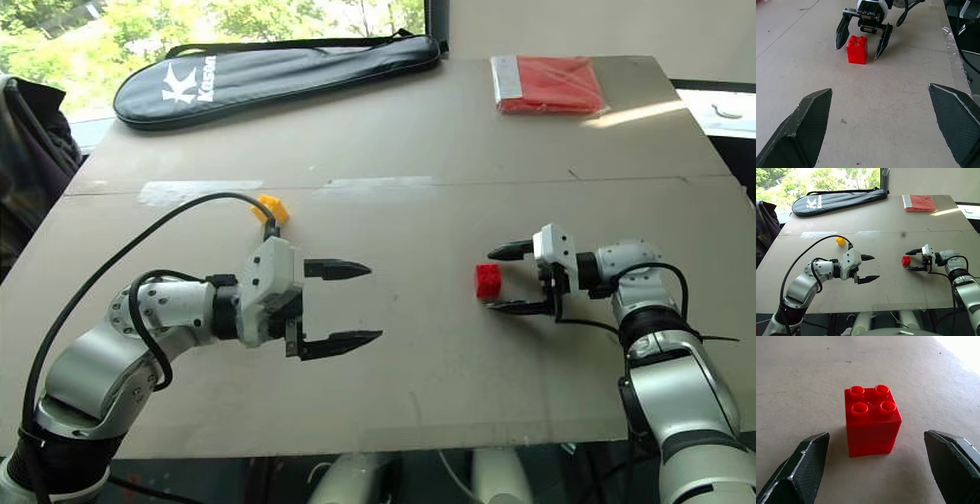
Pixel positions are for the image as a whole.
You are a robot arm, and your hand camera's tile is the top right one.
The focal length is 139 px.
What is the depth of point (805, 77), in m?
0.242
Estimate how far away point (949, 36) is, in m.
0.301
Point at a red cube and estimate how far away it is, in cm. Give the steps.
Pixel: (857, 50)
Edge pixels: (857, 36), (857, 63)
Span in pixels = 63 − 36 = 27 px
Actual span ≈ 4.8 cm
Distance from the camera = focal length × actual span / span in pixels = 139 × 4.8 / 27 = 24.7 cm
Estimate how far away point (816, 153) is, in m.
0.073
